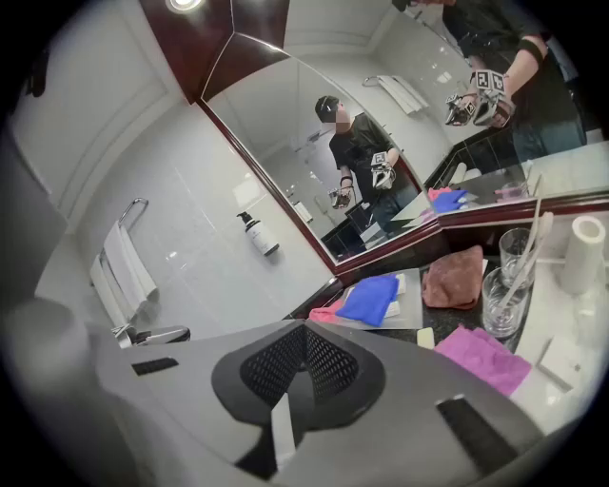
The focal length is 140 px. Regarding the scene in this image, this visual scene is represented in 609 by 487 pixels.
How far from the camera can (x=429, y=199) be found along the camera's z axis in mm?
294

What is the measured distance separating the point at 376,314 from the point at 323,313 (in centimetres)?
20.6

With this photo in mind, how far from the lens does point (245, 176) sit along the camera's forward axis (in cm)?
48.0

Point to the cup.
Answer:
(500,310)

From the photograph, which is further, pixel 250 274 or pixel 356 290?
pixel 250 274

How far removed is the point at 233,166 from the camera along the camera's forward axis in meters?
0.469

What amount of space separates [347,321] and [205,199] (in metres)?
0.625

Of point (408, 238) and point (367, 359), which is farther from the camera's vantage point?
point (408, 238)

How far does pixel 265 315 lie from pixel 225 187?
1.641 ft

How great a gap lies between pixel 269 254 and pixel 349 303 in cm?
28.9

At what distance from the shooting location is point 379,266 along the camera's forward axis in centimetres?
45.1

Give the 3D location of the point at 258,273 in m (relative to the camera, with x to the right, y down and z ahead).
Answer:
(-0.174, 0.092, 0.498)

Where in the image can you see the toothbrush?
(525, 267)

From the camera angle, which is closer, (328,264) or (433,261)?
(433,261)

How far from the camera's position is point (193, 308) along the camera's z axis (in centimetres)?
44.2

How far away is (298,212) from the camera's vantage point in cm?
51.0

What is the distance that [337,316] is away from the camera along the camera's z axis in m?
0.416

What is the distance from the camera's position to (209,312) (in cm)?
45.8

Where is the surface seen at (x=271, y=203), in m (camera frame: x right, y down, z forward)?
(-0.127, -0.163, 0.501)
